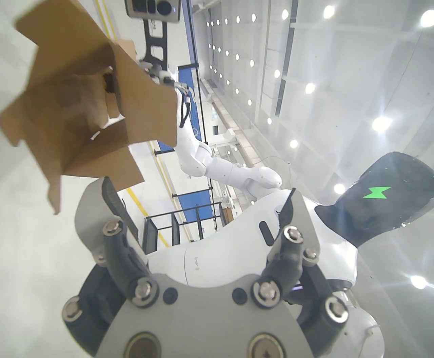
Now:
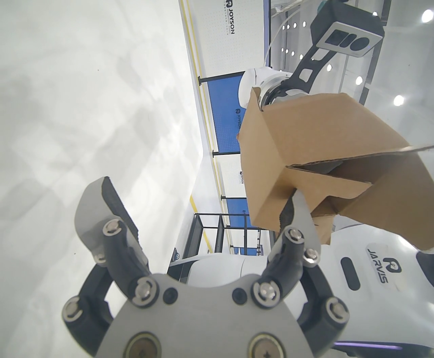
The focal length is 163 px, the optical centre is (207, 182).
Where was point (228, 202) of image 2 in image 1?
[180, 199]
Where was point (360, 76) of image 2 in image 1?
[277, 69]
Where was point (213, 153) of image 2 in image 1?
[155, 152]
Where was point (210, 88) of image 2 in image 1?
hidden
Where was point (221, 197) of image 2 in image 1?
[172, 195]
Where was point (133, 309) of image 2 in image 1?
on the gripper
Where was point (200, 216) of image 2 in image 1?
[152, 219]
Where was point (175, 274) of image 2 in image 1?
hidden
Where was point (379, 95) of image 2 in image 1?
[294, 85]
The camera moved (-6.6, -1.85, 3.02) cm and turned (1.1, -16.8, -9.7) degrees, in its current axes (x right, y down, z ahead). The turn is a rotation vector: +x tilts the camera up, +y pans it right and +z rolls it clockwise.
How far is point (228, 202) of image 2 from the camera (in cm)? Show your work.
Same point in image 1: (180, 199)
Lens distortion: small
Corrected for the turn = (180, 199) rotated by (-1.1, 16.8, 9.7) degrees = (225, 201)
Disparity in x = 225 − 228 = -3 px, too small to triangulate
Estimated depth ≈ 408.1 cm
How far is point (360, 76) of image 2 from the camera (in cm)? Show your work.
Same point in image 1: (277, 69)
Lens distortion: too large to triangulate
Estimated depth ≈ 361.2 cm
